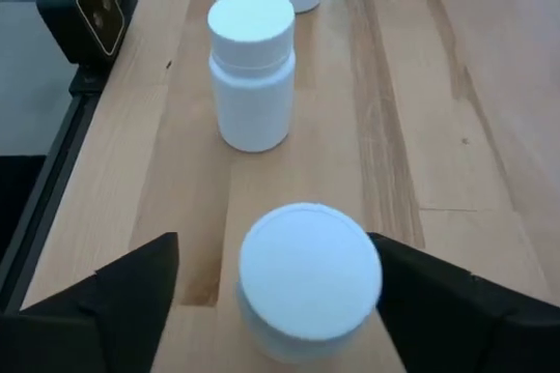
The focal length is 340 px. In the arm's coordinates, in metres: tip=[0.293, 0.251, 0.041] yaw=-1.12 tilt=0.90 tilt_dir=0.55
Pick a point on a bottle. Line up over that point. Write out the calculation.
Bottle: pixel (251, 24)
Going straight down, the gripper lands at: (268, 245)
Offset right in the image ≈ -0.002 m
Offset up in the image ≈ 0.080 m
Image right, in the arm's axes = (cos(yaw), sin(yaw)) = (cos(-1.12), sin(-1.12)) = (0.436, -0.900)
Image up, in the arm's axes = (-sin(yaw), cos(yaw)) = (0.900, 0.436)
Move = offset right × image right + offset up × image up = -0.002 × (0.436, -0.900) + 0.080 × (0.900, 0.436) = (0.071, 0.037) m
New position = tip + move = (0.293, 0.251) + (0.071, 0.037) = (0.364, 0.288) m
Length of the move = √(0.071² + 0.037²) = 0.080 m
Lined up before moving (within 0.02 m)? 0.080 ≥ 0.02, so no
